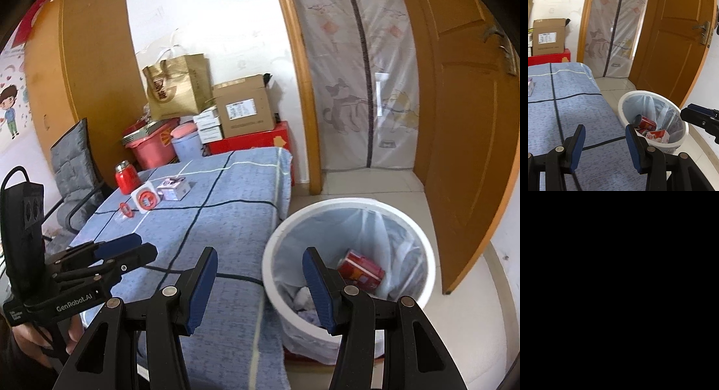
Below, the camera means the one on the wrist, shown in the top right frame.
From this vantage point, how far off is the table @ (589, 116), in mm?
255
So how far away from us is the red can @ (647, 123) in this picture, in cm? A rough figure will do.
41
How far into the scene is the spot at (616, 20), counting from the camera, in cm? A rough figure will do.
114
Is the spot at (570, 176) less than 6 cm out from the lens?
no
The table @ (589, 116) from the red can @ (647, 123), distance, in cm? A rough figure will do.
23
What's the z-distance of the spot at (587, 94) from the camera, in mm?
321
